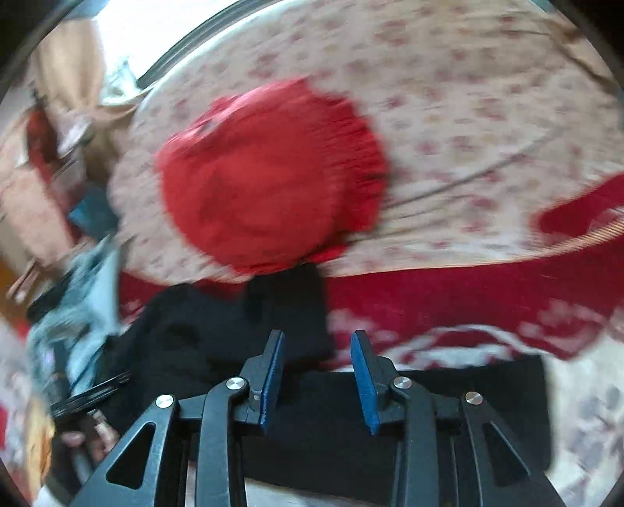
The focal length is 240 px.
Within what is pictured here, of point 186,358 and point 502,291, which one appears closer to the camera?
point 502,291

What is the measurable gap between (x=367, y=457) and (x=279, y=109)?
37.7 centimetres

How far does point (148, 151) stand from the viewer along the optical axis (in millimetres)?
510

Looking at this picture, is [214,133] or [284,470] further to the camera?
[214,133]

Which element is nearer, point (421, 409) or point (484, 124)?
point (421, 409)

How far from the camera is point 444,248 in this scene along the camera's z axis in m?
0.336

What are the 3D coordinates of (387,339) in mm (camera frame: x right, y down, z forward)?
(71, 61, 220)

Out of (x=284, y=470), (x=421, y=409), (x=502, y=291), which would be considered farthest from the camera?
(x=502, y=291)

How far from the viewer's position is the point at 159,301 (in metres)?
0.379

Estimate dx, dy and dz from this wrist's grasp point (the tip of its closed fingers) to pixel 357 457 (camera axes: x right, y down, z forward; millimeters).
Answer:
(33, 106, 19)

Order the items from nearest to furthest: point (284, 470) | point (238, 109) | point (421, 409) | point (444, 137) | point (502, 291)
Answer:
point (421, 409)
point (284, 470)
point (502, 291)
point (238, 109)
point (444, 137)

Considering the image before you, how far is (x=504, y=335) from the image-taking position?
16.9 centimetres

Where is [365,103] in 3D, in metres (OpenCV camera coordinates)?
(0.090, -0.302, 0.335)

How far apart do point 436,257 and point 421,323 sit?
0.153 m

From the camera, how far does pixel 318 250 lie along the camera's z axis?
397mm

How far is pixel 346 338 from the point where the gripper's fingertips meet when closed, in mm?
116

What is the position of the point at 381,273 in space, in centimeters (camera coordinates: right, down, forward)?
(8.4, -0.4, 29.1)

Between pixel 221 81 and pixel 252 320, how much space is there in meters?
0.497

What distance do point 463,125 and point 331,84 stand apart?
242mm

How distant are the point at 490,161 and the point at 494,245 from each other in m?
0.137

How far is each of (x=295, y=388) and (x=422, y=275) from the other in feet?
0.620

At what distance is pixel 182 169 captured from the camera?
1.073ft

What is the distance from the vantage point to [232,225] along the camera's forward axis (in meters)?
0.360

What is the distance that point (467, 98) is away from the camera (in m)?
0.269

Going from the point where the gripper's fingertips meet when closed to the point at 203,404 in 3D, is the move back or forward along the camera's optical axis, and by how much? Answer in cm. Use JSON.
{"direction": "back", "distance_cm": 6.0}

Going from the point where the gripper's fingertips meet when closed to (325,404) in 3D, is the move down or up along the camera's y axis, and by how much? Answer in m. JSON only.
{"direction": "down", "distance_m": 0.075}

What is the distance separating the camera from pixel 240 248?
0.385 m
